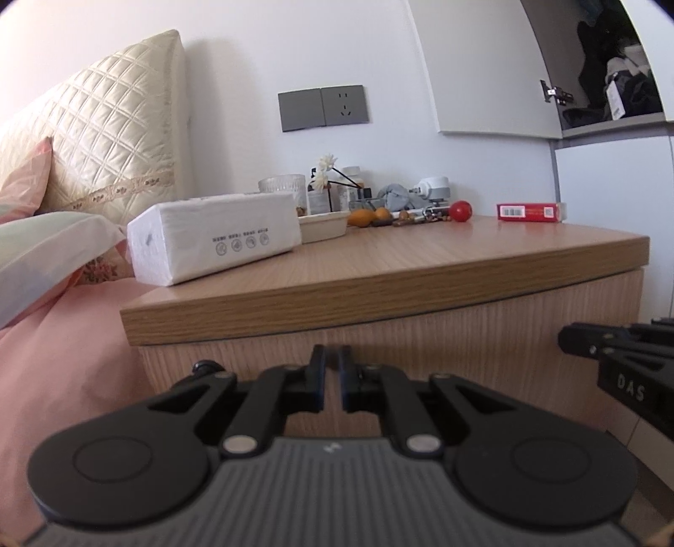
### By what amount is pixel 332,243 deeper than pixel 335,412?
(A) 8.3 cm (B) 14.6 cm
(B) 14.6 cm

### By what amount is pixel 216,106 deeper than pixel 458,211?
(A) 7.0 cm (B) 1.6 cm (C) 3.3 cm (D) 14.8 cm
(D) 14.8 cm

### By what amount is pixel 372,41 deeper than pixel 372,373?
(A) 90.2 cm (B) 132.0 cm (C) 42.0 cm (D) 61.6 cm
(C) 42.0 cm

